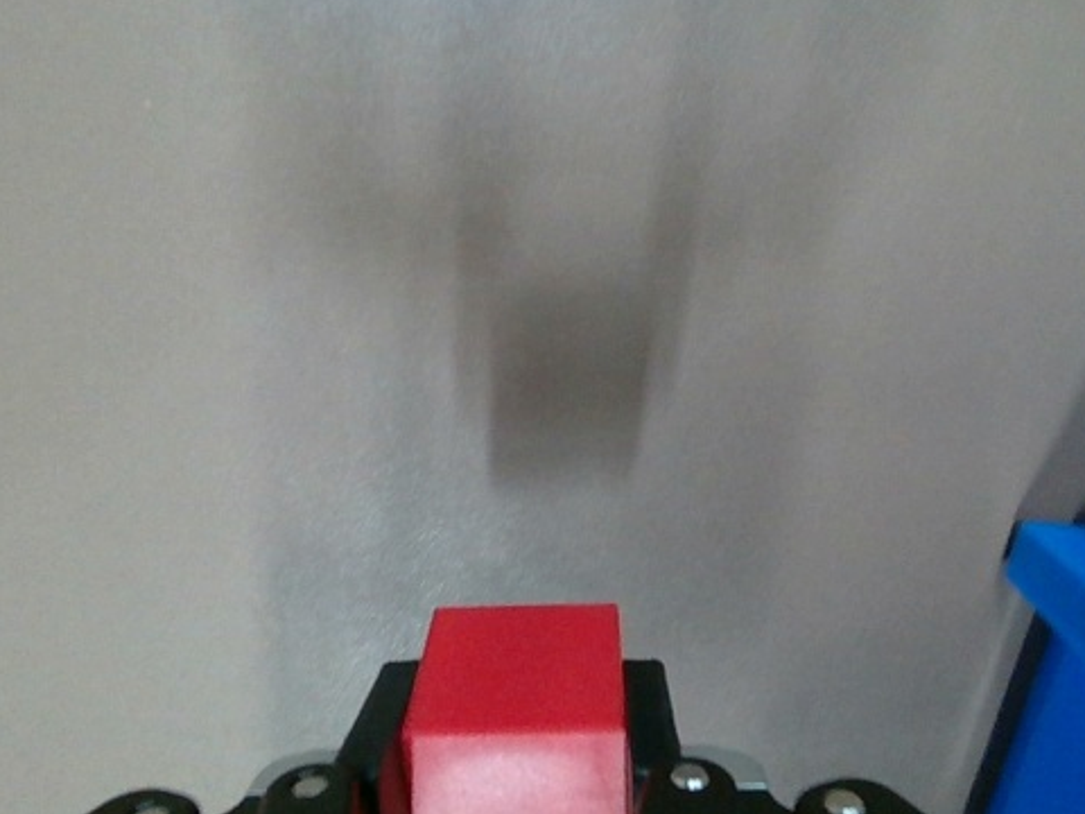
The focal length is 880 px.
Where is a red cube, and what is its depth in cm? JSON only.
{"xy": [516, 745], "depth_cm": 13.3}
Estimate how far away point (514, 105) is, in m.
0.19
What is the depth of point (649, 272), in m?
0.20
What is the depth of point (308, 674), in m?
0.23
